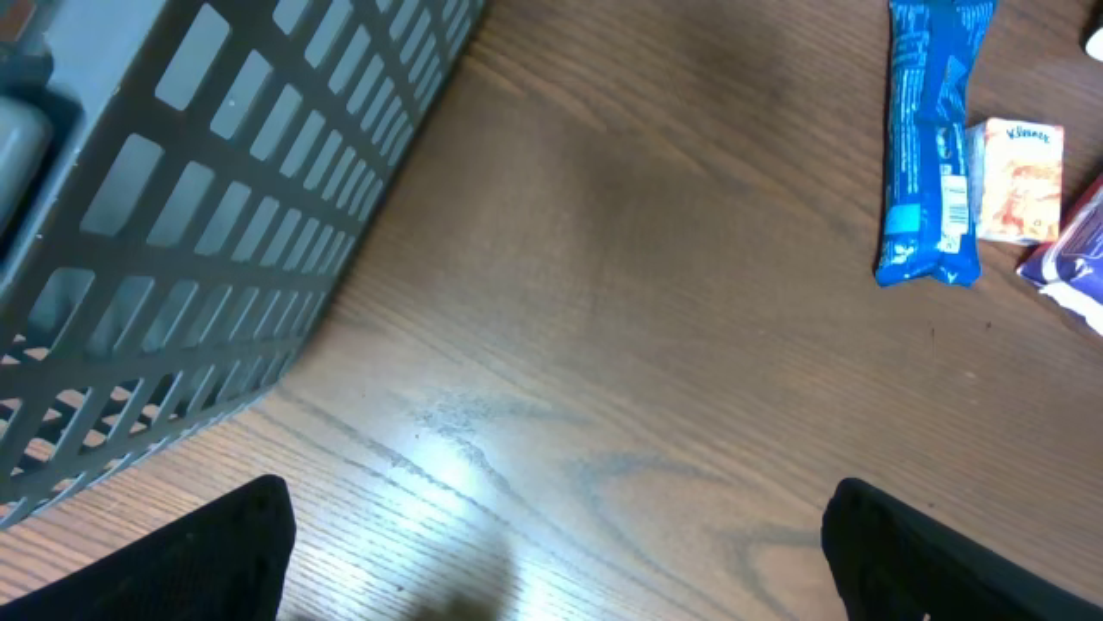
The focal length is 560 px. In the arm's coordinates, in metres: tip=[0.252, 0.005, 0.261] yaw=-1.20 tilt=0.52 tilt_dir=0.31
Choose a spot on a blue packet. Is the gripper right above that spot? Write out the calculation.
Blue packet: at (940, 26)
Going straight down, the gripper lands at: (538, 391)
Offset right in the image ~ 0.256 m
Offset up in the image ~ 0.237 m
Image right, in the arm's axes = (cos(yaw), sin(yaw)) = (cos(-1.20), sin(-1.20)) = (0.362, -0.932)
Image up, in the arm's axes = (-sin(yaw), cos(yaw)) = (0.932, 0.362)
Move = offset right * image right + offset up * image up = 0.256 * (0.362, -0.932) + 0.237 * (0.932, 0.362) = (0.314, -0.153) m
Target = tip + move = (0.252, 0.005) + (0.314, -0.153) = (0.566, -0.148) m
Distance to move = sqrt(0.314**2 + (-0.153)**2) = 0.349 m
Lined up (within 0.02 m)? 0.349 >= 0.02, so no
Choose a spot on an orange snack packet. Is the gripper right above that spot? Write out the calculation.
Orange snack packet: at (1017, 149)
Going straight down, the gripper lands at: (538, 391)
Offset right in the image ~ 0.302 m
Offset up in the image ~ 0.156 m
Image right, in the arm's axes = (cos(yaw), sin(yaw)) = (cos(-1.20), sin(-1.20)) = (0.362, -0.932)
Image up, in the arm's axes = (-sin(yaw), cos(yaw)) = (0.932, 0.362)
Move = offset right * image right + offset up * image up = 0.302 * (0.362, -0.932) + 0.156 * (0.932, 0.362) = (0.255, -0.225) m
Target = tip + move = (0.252, 0.005) + (0.255, -0.225) = (0.507, -0.220) m
Distance to move = sqrt(0.255**2 + (-0.225)**2) = 0.340 m
Lined up (within 0.02 m)? 0.340 >= 0.02, so no
